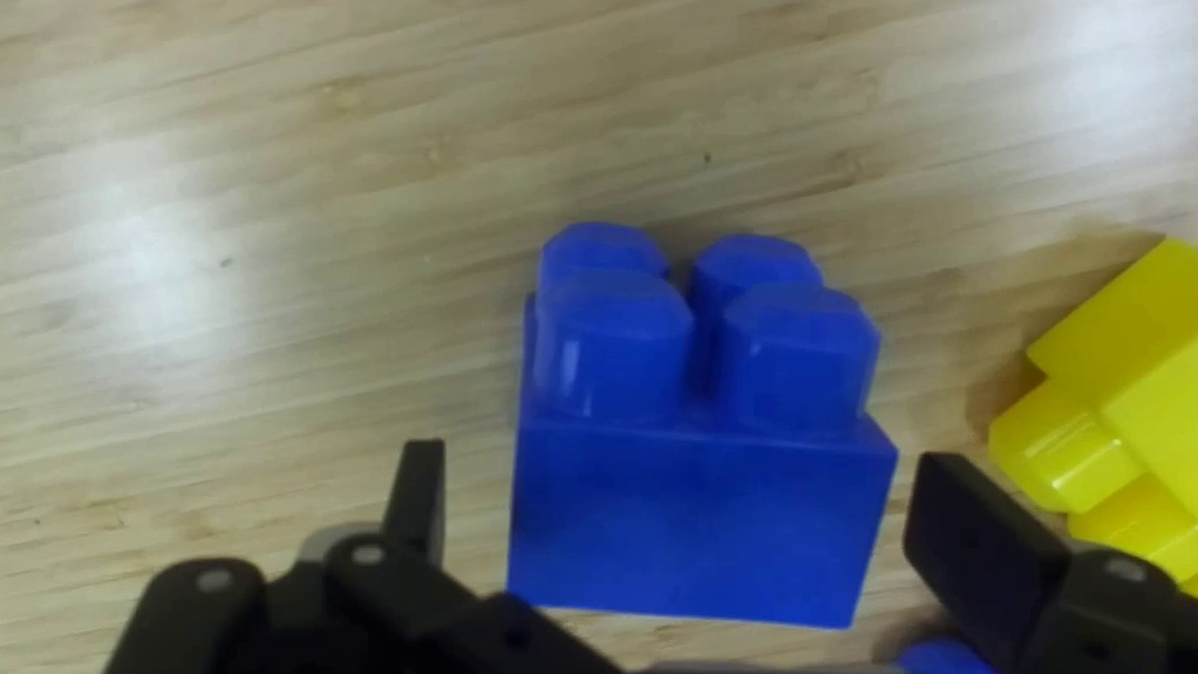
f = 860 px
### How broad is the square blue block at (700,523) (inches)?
2.4 in wide.

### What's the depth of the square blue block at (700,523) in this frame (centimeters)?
I'd estimate 14.6 cm.

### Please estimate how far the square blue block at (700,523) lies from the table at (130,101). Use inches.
Close to 5.7 in.

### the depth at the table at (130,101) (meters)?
It's 0.180 m away.

